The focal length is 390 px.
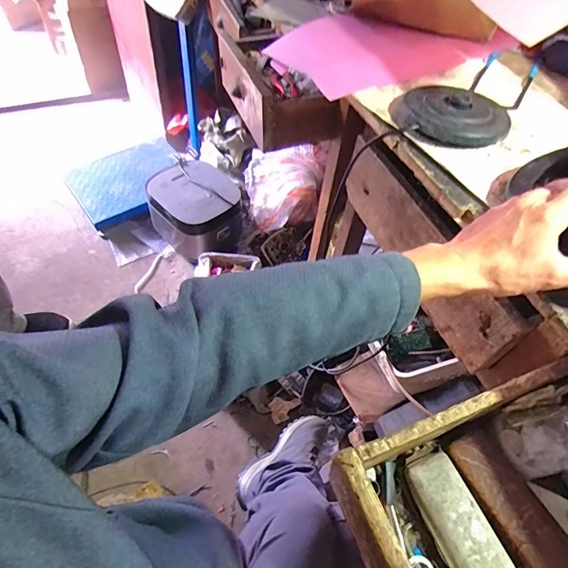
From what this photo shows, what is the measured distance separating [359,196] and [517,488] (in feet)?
1.602

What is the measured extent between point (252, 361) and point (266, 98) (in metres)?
0.572

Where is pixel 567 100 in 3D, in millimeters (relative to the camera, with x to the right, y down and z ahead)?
(441, -287, 623)

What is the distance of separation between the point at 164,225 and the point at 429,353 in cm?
97.2

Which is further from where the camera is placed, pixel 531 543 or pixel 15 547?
pixel 531 543

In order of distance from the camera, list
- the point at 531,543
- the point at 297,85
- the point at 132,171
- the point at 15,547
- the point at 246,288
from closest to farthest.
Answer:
the point at 15,547
the point at 246,288
the point at 531,543
the point at 297,85
the point at 132,171

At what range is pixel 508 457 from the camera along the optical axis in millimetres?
451

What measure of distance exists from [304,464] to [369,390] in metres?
0.278

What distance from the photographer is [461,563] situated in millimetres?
401

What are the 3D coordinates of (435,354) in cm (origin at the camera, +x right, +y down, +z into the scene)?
(34.3, 16.0, 90.1)

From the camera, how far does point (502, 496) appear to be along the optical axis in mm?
428

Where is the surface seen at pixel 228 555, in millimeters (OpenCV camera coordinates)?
(-69, 332, 481)

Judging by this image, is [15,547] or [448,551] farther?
[448,551]

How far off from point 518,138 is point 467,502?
47.2cm

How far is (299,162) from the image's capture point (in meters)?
1.320

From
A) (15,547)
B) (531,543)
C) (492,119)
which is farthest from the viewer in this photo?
(492,119)

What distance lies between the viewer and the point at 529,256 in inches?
13.64

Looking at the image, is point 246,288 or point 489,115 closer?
point 246,288

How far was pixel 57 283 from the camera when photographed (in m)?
1.298

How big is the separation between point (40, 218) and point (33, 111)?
23.97 inches

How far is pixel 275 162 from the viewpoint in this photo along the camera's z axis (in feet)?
4.420

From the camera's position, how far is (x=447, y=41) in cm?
71.6

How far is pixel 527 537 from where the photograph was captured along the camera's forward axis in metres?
0.405
